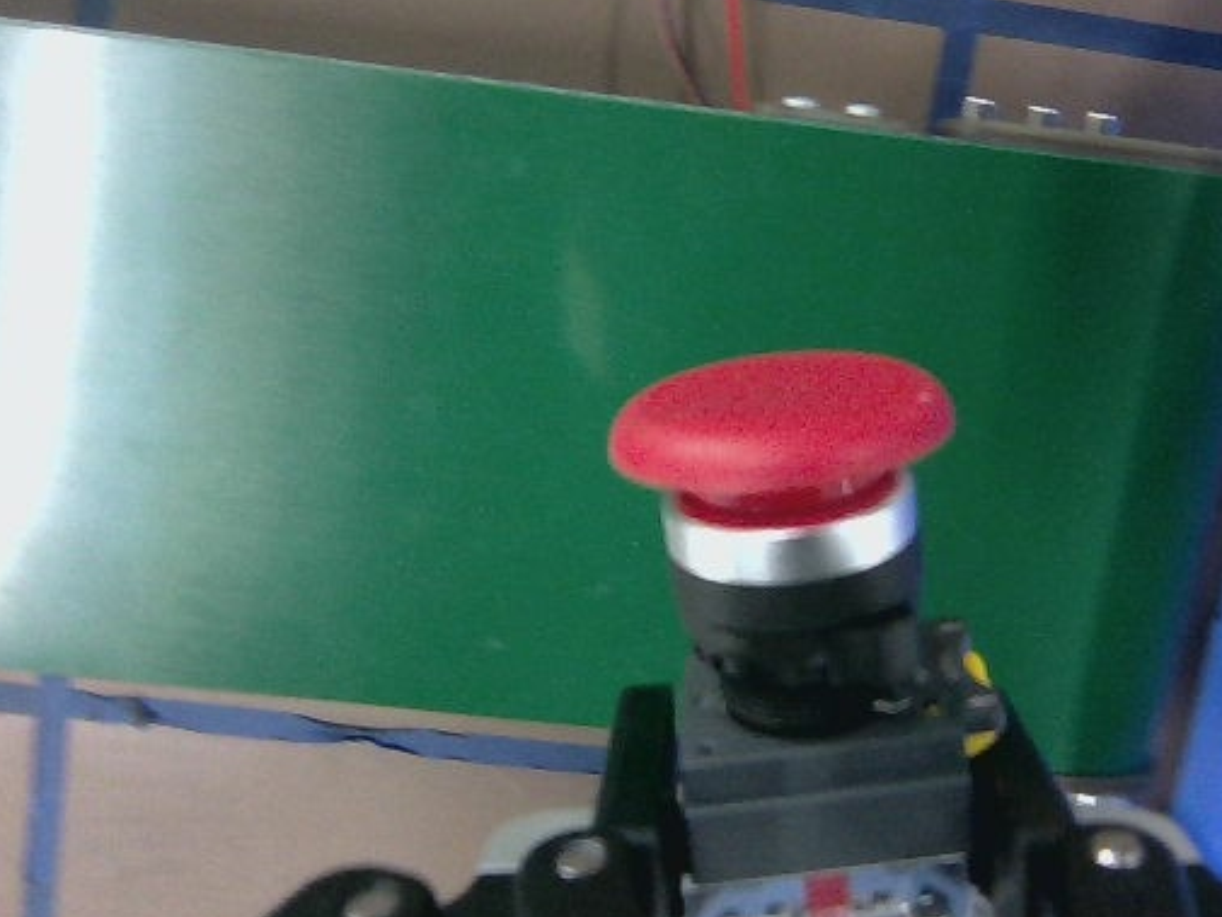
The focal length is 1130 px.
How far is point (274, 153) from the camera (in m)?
0.243
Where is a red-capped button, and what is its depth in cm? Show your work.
Pixel: (790, 439)
Edges: (611, 437), (947, 437)
Size in pixels = 947 - 611 = 336 px
Actual size ≈ 4.1 cm
Depth = focal length × actual size / size in pixels = 1130 × 4.1 / 336 = 13.8 cm
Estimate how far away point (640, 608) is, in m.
0.267
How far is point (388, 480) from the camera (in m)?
0.259
